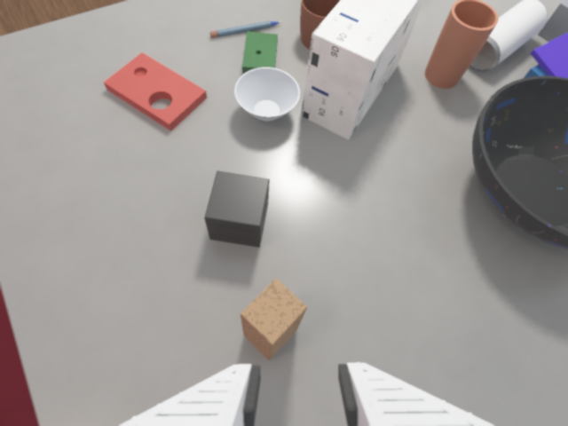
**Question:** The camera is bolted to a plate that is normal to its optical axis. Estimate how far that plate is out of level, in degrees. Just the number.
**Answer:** 27

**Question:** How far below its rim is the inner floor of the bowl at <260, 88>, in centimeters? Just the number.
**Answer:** 3.5

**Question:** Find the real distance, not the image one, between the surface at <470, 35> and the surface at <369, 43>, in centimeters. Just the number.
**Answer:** 16.1

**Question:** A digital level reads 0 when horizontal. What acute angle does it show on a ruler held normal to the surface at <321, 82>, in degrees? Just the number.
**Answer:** 0

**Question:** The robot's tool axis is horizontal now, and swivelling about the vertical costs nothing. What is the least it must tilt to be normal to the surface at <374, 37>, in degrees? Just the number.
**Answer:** 90

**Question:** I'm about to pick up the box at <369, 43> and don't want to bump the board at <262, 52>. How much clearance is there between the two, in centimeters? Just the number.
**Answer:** 6.6

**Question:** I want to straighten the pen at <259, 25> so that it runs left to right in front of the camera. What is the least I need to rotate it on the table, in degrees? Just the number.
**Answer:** 19

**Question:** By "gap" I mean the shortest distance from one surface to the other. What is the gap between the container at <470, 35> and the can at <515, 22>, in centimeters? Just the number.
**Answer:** 1.9

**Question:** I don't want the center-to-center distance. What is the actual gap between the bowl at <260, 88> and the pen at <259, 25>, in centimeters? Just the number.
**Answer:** 11.6

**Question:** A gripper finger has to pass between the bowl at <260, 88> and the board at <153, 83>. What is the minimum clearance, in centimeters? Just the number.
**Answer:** 4.9

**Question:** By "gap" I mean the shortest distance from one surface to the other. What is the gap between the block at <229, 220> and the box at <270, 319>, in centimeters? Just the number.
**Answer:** 6.6

